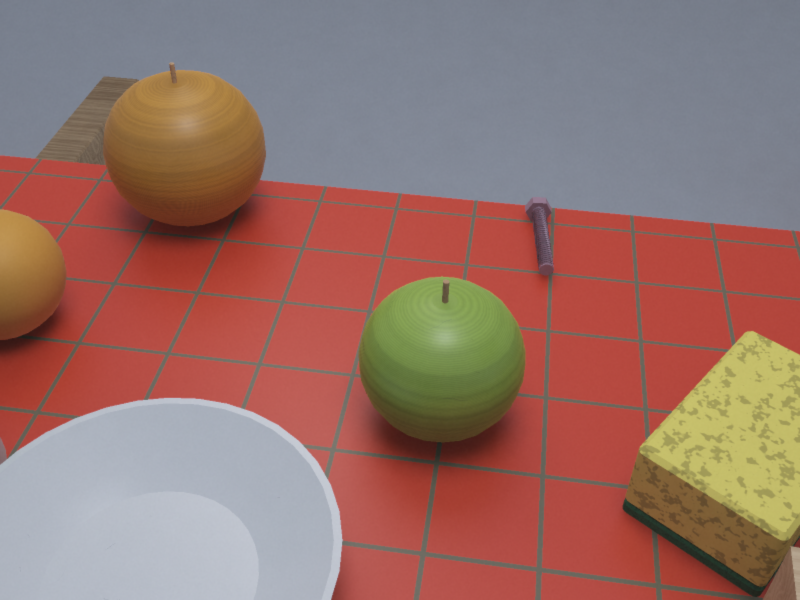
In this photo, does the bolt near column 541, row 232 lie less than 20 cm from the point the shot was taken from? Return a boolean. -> False
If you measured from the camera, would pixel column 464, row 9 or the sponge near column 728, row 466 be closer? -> The sponge near column 728, row 466
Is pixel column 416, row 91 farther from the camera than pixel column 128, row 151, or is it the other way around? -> Pixel column 416, row 91
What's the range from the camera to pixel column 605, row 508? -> 35.8 cm
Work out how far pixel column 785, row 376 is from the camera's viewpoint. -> 36.0 cm
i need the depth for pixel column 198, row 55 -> 260.3 cm
